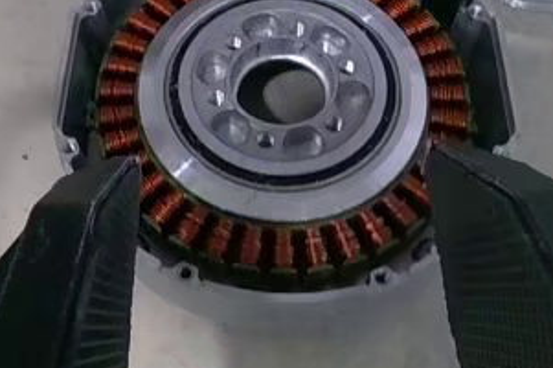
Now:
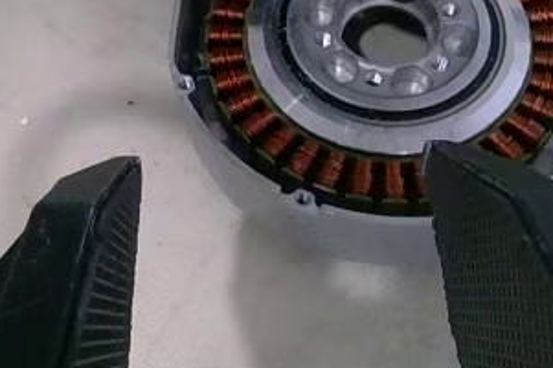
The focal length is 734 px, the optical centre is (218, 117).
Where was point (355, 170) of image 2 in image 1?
[244, 238]
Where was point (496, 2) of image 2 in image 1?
[394, 58]
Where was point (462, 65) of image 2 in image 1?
[357, 124]
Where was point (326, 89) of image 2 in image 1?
[216, 152]
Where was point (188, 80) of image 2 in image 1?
[72, 142]
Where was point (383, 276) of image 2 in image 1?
[279, 344]
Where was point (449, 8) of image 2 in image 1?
[346, 64]
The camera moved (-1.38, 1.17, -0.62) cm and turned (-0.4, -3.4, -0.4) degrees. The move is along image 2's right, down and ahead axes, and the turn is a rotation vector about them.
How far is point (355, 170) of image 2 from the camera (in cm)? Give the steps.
In image 1: (244, 238)
Lens distortion: small
With the camera's turn undone = (244, 238) rotated by (0.4, 3.4, 0.4) degrees = (287, 234)
Parallax in x = 287 - 355 = -68 px
Pixels from centre = 287 - 218 = 69 px
Depth = (focal length * move right - pixels from centre * move ahead) / parallax = (734 * (-1.38) - 69 * (-0.62)) / (-68) = (-1012.92 - (-42.78)) / (-68) = -970.14 / (-68) = 14.3 cm
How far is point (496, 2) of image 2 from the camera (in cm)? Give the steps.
In image 1: (394, 58)
Lens distortion: small
With the camera's turn undone = (394, 58) rotated by (0.4, 3.4, 0.4) degrees = (441, 53)
Parallax in x = 441 - 496 = -55 px
Pixels from centre = 441 - 218 = 223 px
Depth = (focal length * move right - pixels from centre * move ahead) / parallax = (734 * (-1.38) - 223 * (-0.62)) / (-55) = (-1012.92 - (-138.26)) / (-55) = -874.66 / (-55) = 15.9 cm
